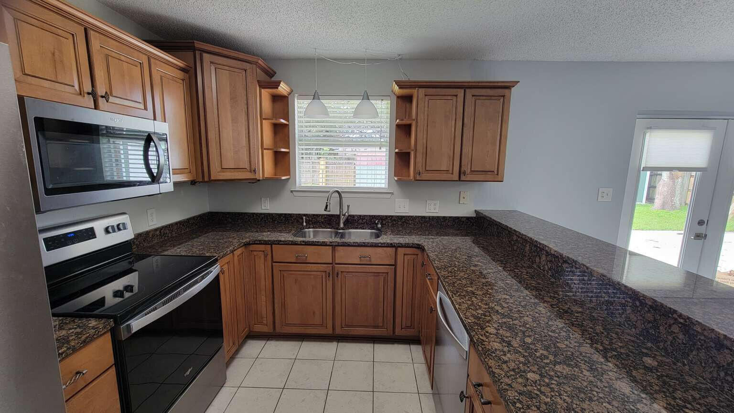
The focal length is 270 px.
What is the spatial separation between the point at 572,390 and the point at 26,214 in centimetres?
127

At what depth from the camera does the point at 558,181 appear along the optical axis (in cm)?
255

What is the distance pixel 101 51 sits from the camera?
132 centimetres

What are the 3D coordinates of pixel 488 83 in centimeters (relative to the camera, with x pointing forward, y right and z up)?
(212, 94, 95)

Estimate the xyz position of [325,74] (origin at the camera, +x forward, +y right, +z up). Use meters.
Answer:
(2.48, -0.38, 1.20)

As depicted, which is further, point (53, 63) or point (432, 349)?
point (432, 349)

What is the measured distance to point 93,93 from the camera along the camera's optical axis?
1286 millimetres

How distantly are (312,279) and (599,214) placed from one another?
2707 millimetres

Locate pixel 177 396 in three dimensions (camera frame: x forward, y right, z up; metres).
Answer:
(1.36, -0.95, -0.95)

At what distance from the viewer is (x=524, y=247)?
5.58ft

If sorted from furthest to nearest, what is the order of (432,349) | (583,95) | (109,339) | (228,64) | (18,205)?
(583,95), (228,64), (432,349), (109,339), (18,205)

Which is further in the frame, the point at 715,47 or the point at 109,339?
the point at 715,47

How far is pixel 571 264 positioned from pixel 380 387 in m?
1.38

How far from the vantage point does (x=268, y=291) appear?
2182 millimetres

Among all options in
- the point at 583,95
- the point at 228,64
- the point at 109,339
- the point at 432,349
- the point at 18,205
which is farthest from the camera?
the point at 583,95

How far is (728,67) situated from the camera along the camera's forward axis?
2348 millimetres

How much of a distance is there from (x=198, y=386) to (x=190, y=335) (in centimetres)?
31

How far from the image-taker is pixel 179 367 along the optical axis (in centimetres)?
138

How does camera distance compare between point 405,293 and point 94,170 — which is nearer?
point 94,170

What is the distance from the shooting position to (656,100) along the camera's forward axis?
2.42 m

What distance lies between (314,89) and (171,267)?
5.98 feet

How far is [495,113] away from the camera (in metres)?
2.17

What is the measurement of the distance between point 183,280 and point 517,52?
2862 millimetres
